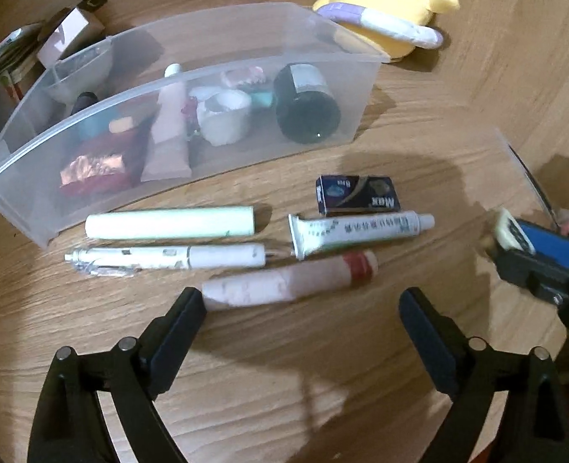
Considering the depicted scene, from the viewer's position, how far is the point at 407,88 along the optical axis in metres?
0.236

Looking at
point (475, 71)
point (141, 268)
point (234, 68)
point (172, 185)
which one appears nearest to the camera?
point (234, 68)

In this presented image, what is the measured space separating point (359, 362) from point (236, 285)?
68 mm

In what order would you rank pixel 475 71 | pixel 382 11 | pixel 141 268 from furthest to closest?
1. pixel 475 71
2. pixel 382 11
3. pixel 141 268

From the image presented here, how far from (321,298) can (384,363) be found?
46 mm

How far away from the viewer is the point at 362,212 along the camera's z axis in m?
0.144

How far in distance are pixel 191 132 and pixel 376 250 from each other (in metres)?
0.119

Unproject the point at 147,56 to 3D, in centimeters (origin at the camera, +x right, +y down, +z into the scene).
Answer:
(-13.7, -16.5, 18.0)

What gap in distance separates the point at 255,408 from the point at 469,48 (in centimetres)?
40.5

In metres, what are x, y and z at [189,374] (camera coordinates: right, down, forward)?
(-0.046, 0.067, 0.103)

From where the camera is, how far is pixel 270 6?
0.181m

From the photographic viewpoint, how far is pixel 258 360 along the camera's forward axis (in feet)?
0.356

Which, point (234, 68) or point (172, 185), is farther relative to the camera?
point (172, 185)

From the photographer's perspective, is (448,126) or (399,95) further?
(399,95)

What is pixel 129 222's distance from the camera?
126 mm

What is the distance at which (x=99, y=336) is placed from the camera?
106 millimetres

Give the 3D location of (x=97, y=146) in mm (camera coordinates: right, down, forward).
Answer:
(-95, -41, 100)

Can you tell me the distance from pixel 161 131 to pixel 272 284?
0.093 m

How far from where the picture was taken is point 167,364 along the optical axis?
0.072 meters

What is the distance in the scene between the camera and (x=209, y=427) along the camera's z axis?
0.090m

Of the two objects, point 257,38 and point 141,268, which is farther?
point 257,38

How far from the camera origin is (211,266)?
4.90 inches
